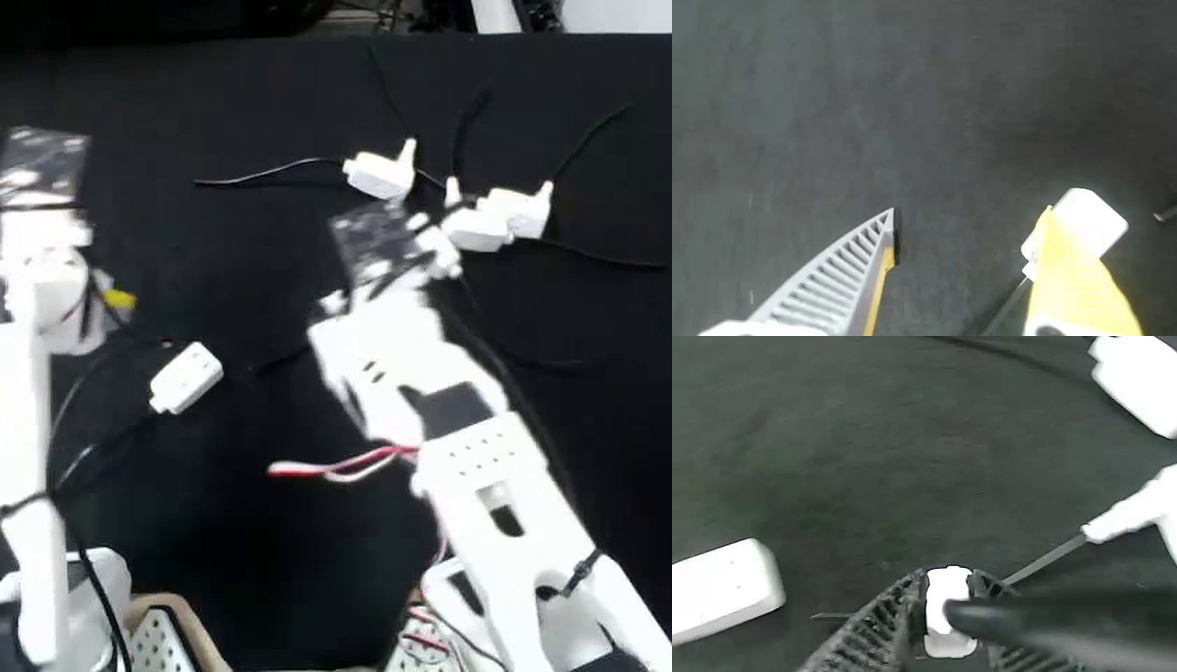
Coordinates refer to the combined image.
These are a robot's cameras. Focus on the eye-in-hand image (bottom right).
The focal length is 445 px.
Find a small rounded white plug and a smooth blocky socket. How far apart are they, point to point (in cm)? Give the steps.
Small rounded white plug: at (937, 597), depth ~ 12.1 cm
Smooth blocky socket: at (722, 590), depth ~ 18.3 cm
Offset across the image ~ 9.4 cm
Depth offset = 18.3 - 12.1 = 6.2 cm
Distance = sqrt(offset across the image**2 + depth offset**2) = sqrt(9.4**2 + 6.2**2) = 11.3 cm
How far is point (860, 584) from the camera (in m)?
0.203
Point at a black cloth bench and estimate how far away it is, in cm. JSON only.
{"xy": [819, 444], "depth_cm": 23.0}
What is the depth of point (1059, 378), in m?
0.244
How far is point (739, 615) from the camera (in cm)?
18.5
